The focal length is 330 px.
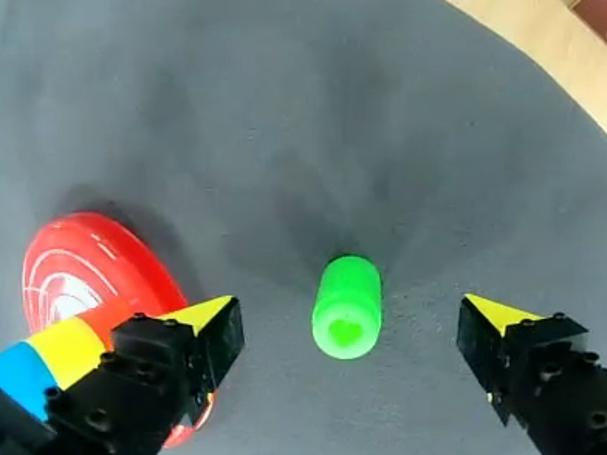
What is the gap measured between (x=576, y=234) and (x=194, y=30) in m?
0.24

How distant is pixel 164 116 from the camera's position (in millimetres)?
163

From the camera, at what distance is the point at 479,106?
13.2 centimetres

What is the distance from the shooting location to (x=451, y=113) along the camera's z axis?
0.14m

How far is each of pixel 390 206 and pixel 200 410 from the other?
0.12 m

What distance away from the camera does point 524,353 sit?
0.196 feet

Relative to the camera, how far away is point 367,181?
14.9 cm

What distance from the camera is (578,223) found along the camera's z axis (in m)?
0.13

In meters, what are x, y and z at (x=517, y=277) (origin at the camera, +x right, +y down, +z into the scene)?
(0.108, 0.030, 0.142)

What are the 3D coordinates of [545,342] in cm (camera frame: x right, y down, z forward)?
(5.5, 3.0, 5.9)

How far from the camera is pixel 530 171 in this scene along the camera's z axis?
132 millimetres

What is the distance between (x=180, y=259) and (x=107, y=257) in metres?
0.04

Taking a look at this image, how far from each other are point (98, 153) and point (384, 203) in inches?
6.93

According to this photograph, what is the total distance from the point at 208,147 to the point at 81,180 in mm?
105

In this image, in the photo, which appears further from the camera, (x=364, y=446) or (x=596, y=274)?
(x=364, y=446)

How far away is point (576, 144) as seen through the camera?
124 mm

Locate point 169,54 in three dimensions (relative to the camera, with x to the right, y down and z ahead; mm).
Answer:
(-81, -94, 158)

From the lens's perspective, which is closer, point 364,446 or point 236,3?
point 236,3

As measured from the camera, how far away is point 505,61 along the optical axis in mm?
125

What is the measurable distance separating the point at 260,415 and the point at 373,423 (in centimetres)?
6.9

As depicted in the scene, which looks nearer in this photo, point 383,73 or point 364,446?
point 383,73
